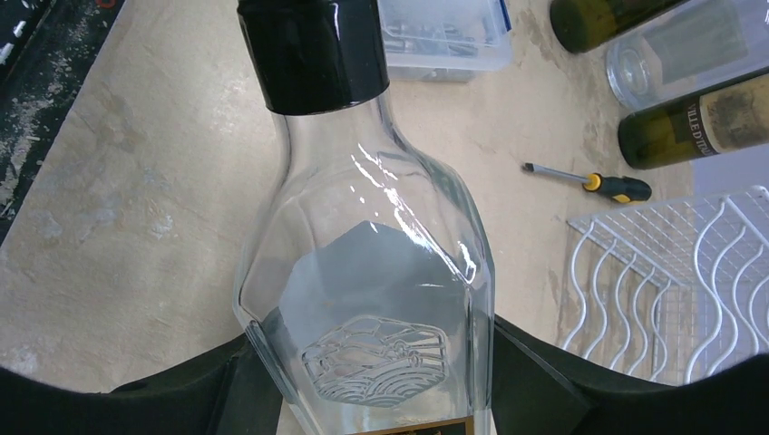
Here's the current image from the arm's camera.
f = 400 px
Input: Seen from the wrist camera, if the gripper carried a box over to the dark bottle @ (x=714, y=122), which way would the gripper move, right or left?
[A] left [B] right
Output: B
Input: To bring the camera into contact with one of the dark bottle @ (x=714, y=122) or the black cap @ (x=313, y=38), which needs less travel?
[A] the black cap [B] the dark bottle
Output: A
Input: Poking the black cap @ (x=313, y=38) so it drifts toward the dark bottle @ (x=714, y=122): left or right side, as the camera sees it?
[A] right [B] left
Output: B
Input: If the camera moved only as far as the black cap @ (x=313, y=38) is away, would it still fall short of the dark bottle @ (x=714, y=122)?
[A] yes [B] no
Output: A
